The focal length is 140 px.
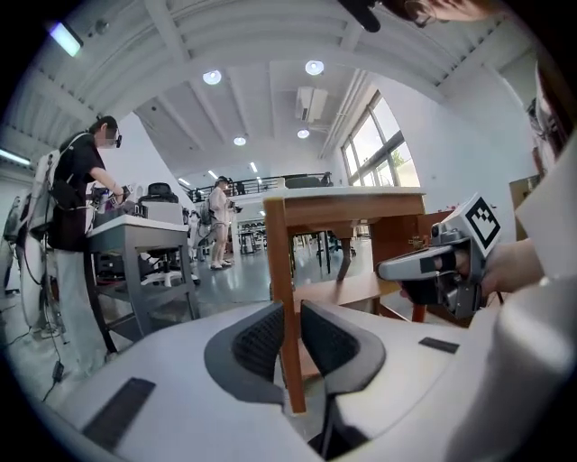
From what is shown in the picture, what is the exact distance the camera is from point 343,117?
4094 millimetres

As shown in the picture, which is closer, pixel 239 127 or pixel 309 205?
pixel 309 205

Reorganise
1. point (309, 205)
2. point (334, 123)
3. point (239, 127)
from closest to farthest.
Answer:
point (309, 205)
point (334, 123)
point (239, 127)

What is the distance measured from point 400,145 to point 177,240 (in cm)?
467.2

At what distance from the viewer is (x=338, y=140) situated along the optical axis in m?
5.261

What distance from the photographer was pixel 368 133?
12.273ft

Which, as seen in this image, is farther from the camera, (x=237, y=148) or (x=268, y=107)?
(x=237, y=148)

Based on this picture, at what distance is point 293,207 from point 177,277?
4.519ft

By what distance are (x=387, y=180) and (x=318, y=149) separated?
4.592 metres

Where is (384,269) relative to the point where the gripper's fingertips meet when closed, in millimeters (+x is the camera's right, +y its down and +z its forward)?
(122, -3, 53)

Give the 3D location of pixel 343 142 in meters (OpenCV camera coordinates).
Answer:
(2.424, -4.082, 5.283)

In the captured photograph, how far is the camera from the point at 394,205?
0.394 metres

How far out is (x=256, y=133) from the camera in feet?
20.371

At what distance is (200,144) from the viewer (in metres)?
5.995

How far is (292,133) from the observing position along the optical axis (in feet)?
20.667

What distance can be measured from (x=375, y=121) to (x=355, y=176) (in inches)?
87.90

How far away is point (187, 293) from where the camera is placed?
63.5 cm

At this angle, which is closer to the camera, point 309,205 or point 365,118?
point 309,205

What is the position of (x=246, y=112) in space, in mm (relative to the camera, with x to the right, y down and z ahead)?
(-1959, -5404, 4817)

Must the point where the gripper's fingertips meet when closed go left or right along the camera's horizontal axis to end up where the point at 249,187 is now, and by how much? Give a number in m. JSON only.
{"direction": "left", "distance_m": 2.206}

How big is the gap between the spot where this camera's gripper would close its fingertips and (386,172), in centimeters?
476.6

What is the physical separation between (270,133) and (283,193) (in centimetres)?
798.0

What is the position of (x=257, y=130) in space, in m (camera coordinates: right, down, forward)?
(-1.702, -5.304, 6.032)

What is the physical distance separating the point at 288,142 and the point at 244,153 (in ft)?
8.164

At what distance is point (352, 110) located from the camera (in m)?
3.638

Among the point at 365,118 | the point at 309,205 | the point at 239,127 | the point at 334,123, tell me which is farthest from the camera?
the point at 239,127
